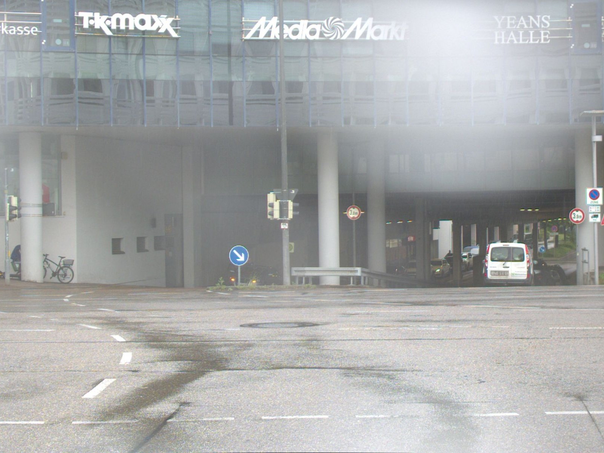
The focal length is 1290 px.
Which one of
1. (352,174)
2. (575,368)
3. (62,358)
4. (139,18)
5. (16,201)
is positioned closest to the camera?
(575,368)

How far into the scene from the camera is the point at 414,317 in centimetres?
2113

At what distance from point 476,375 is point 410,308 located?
441 inches

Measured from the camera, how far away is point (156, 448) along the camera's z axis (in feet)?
27.8

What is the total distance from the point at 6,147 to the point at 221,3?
1001 centimetres

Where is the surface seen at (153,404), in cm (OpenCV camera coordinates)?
(-124, 148, 1079)

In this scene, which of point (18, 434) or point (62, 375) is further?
point (62, 375)

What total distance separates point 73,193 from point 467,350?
119 feet

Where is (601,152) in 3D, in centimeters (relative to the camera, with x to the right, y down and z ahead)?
(1167, -286, 5036)

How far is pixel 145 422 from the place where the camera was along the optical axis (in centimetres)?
974

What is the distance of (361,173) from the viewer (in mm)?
58746

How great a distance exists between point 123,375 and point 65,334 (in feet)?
19.9

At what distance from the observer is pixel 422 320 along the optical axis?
20212 mm

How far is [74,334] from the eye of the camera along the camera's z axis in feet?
62.5

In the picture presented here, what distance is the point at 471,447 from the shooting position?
8.34 m

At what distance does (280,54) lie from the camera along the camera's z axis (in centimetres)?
4672

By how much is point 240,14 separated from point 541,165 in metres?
16.7

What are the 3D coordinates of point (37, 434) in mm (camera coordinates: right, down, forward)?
(-1875, 1460, 9151)

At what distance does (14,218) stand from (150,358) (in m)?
35.4

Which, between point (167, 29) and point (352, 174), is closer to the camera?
point (167, 29)

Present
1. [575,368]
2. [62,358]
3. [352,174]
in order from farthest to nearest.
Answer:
[352,174] → [62,358] → [575,368]

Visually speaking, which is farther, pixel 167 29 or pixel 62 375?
pixel 167 29

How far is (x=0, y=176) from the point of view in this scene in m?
48.8
